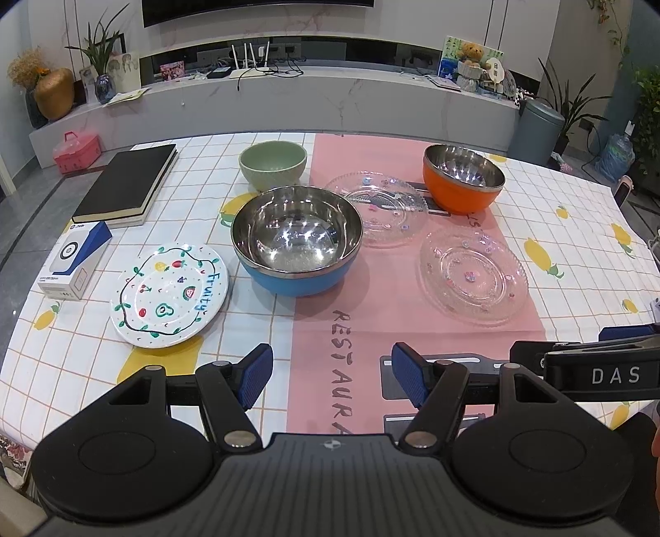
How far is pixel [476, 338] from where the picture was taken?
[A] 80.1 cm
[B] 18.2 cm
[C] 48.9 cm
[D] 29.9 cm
D
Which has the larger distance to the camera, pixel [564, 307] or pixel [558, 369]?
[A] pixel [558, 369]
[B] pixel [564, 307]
B
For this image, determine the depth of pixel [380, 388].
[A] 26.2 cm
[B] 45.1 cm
A
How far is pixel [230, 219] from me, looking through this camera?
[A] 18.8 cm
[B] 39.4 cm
B
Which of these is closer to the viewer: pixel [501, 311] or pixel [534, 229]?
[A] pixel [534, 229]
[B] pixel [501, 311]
B
